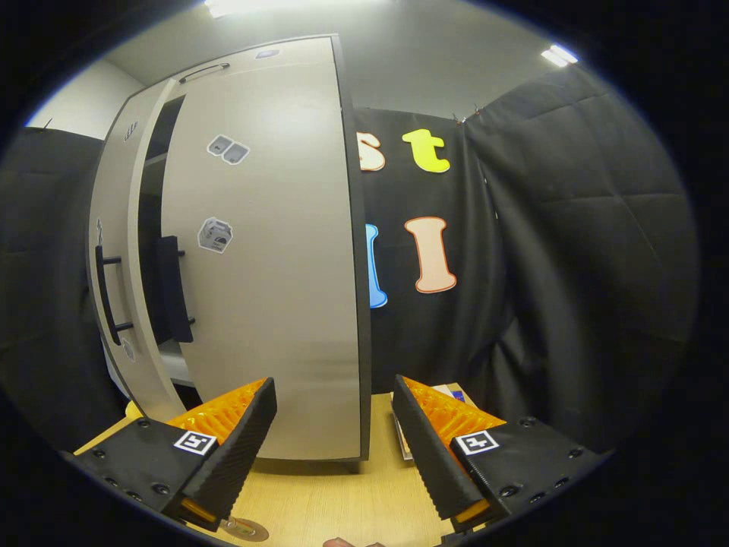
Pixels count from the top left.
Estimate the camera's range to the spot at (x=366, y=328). approx. 11.9 in
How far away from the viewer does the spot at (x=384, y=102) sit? approx. 36.1 in
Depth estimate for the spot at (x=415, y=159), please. approx. 36.3 in
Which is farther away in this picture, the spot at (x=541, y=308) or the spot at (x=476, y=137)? the spot at (x=476, y=137)
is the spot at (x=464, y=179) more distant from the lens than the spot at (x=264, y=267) yes
